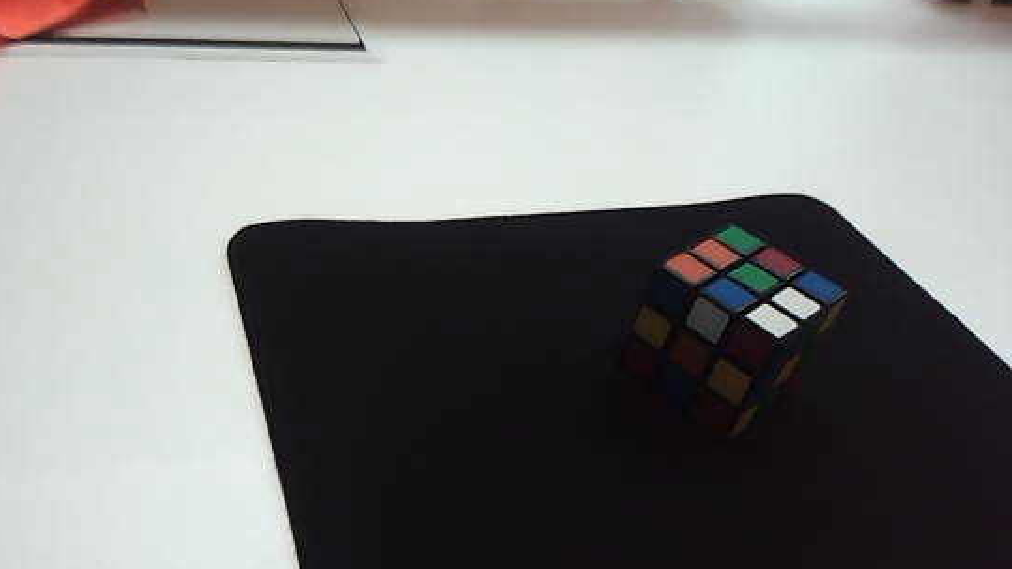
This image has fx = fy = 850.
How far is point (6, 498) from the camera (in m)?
0.292
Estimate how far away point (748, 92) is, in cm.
65.4
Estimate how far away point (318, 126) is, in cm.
52.0
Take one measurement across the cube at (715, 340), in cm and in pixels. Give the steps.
Real size ≈ 8.1 cm
Edge pixels: (673, 405), (777, 248)
Apparent size = √((777 − 673)² + (405 − 248)²) = 188 px
